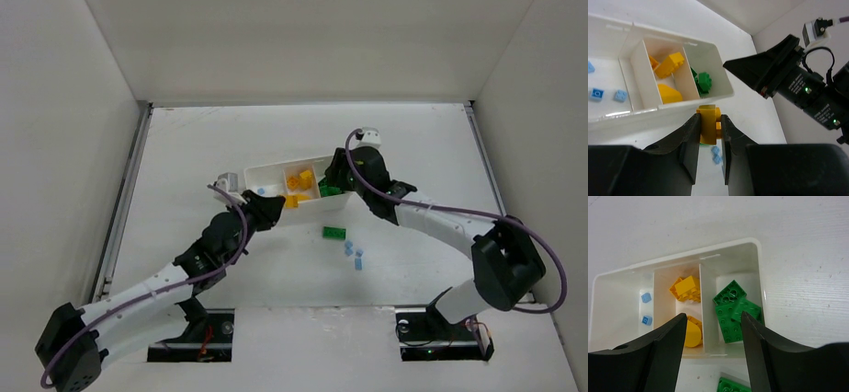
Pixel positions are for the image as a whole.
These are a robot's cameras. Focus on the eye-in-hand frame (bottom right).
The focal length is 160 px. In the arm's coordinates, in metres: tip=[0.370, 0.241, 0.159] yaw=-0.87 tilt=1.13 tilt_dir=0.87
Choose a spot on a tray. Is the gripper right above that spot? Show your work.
Tray: pixel (729, 259)
Going straight down, the gripper lands at: (739, 321)
Gap right in the picture: about -0.003 m
Gap up in the picture: about 0.085 m
Picture right, in the arm's axes = (cos(yaw), sin(yaw)) = (cos(-0.87), sin(-0.87)) = (0.645, -0.764)
Picture up, in the arm's axes = (-sin(yaw), cos(yaw)) = (0.764, 0.645)
Move = gap right * picture right + gap up * picture up = -0.003 * (0.645, -0.764) + 0.085 * (0.764, 0.645) = (0.063, 0.057) m
Target = tip + move = (0.370, 0.241) + (0.063, 0.057) = (0.433, 0.298) m
Distance to move = sqrt(0.063^2 + 0.057^2) = 0.085 m
Lined up (within 0.02 m)? 0.085 >= 0.02, so no
